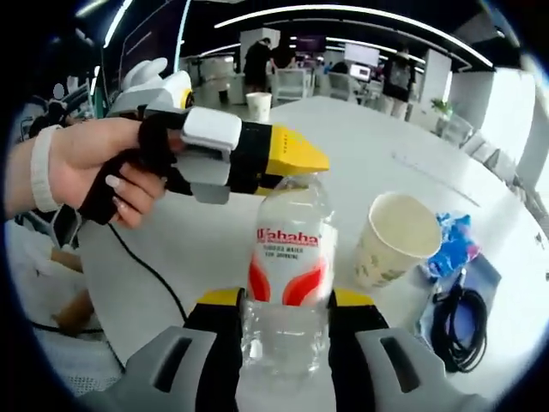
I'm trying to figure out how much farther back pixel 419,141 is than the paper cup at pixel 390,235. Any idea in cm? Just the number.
35.0
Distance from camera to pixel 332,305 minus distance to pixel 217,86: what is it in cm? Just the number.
-320.1
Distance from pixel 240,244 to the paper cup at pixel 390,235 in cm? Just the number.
15.8
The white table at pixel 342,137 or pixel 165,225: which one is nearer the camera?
pixel 165,225
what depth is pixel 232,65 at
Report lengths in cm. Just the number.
297.4
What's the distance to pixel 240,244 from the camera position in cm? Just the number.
19.4
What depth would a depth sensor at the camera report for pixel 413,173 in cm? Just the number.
32.2
